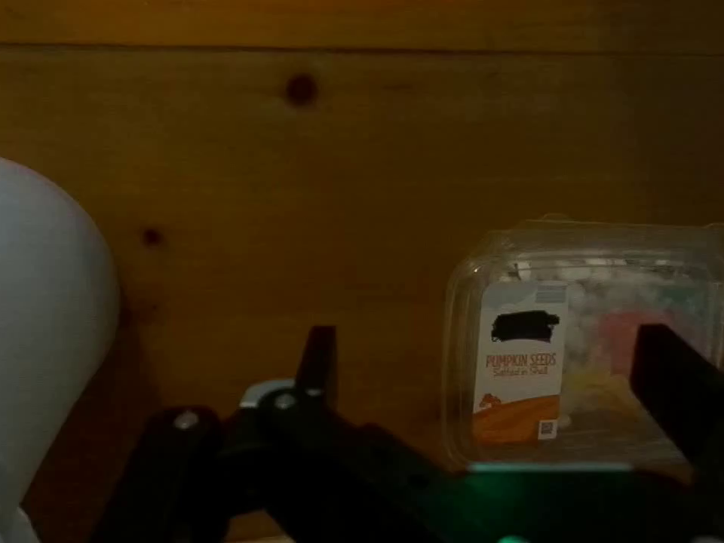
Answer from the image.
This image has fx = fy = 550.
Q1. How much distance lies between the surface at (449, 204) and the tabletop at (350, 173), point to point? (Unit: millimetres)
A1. 66 millimetres

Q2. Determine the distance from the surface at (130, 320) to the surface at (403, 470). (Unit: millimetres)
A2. 289 millimetres

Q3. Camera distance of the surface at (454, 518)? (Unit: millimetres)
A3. 74 millimetres

